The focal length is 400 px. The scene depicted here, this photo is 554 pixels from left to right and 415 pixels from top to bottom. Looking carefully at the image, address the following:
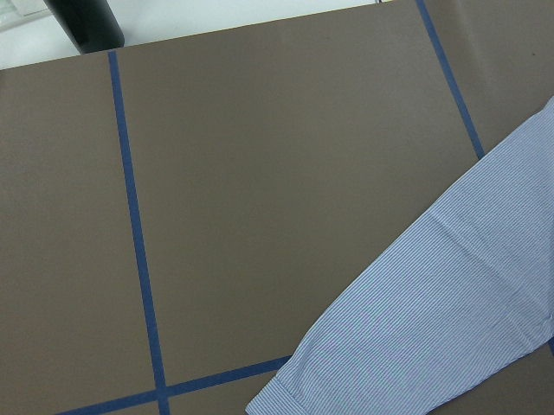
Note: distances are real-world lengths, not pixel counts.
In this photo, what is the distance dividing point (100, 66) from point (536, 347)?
579mm

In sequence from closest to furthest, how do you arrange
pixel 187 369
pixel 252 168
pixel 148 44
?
pixel 187 369
pixel 252 168
pixel 148 44

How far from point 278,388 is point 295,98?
0.322 metres

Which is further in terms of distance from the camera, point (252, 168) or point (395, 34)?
point (395, 34)

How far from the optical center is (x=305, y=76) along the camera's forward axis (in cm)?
49.1

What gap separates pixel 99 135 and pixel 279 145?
206 mm

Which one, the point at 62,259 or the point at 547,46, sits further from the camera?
the point at 547,46

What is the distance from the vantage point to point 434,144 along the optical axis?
1.549 feet

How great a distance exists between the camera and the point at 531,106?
491mm

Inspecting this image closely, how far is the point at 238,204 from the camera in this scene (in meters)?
0.445

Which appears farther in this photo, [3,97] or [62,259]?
[3,97]

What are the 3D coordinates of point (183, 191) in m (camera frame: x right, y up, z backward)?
(-0.104, 0.020, -0.447)

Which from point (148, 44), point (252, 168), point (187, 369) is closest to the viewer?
point (187, 369)

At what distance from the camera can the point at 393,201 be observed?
17.78 inches

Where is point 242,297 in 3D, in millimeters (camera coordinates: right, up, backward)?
(-36, -91, -418)

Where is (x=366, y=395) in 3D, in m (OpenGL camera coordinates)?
(0.087, -0.181, -0.392)

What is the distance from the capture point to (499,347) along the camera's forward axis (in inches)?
16.21

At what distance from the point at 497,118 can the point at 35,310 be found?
1.829ft

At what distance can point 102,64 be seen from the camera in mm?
486

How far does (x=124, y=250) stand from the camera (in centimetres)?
42.7

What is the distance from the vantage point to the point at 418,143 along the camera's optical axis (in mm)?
472

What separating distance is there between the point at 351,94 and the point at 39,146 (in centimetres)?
36.6

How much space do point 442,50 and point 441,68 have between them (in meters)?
0.027
